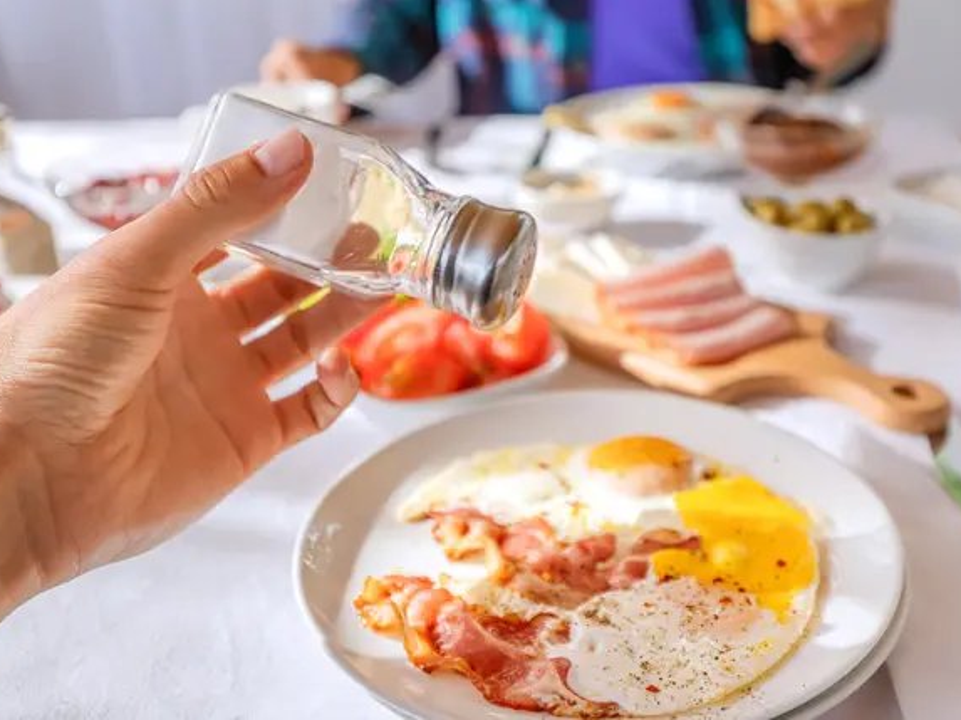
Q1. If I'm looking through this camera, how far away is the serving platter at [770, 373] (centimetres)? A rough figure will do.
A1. Around 109 cm.

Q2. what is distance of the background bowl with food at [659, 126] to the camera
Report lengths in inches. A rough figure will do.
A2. The camera is 61 in from the background bowl with food at [659, 126].

